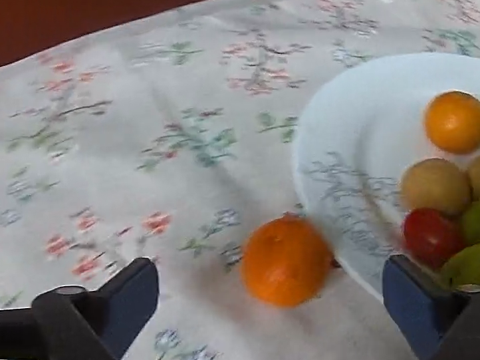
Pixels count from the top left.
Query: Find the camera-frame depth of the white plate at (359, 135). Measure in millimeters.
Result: Maybe 248mm.
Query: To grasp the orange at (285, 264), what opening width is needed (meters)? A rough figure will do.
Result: Looks like 0.03m.
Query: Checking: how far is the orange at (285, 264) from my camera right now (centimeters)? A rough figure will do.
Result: About 17cm from the camera.
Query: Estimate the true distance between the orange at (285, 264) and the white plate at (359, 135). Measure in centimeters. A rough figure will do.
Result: I get 10cm.
